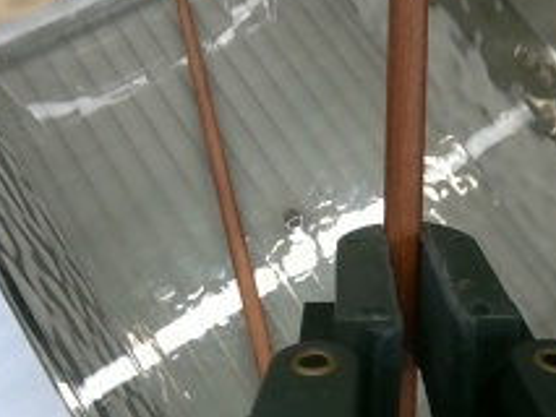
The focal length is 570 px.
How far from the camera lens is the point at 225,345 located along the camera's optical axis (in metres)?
0.202

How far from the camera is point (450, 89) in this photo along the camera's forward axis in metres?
0.213

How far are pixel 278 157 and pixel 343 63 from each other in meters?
0.051

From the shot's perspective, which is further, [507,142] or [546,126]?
[507,142]

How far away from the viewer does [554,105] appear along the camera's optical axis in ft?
0.538

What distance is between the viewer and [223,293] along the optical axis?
20.9 cm

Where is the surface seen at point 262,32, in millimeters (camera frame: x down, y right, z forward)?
(-75, -6, 247)

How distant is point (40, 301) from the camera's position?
0.149m

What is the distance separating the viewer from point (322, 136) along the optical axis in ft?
0.753

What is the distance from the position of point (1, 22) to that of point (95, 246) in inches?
3.97

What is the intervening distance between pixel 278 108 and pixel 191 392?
0.375ft

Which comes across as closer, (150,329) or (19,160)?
(150,329)

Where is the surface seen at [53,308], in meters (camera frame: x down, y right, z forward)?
(0.026, -0.058, 0.156)

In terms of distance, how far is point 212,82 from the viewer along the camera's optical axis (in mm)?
239

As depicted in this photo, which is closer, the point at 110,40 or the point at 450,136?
the point at 450,136

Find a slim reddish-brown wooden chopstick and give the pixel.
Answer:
[403, 115]

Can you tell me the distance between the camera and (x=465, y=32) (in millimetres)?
186

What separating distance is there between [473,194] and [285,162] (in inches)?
2.98
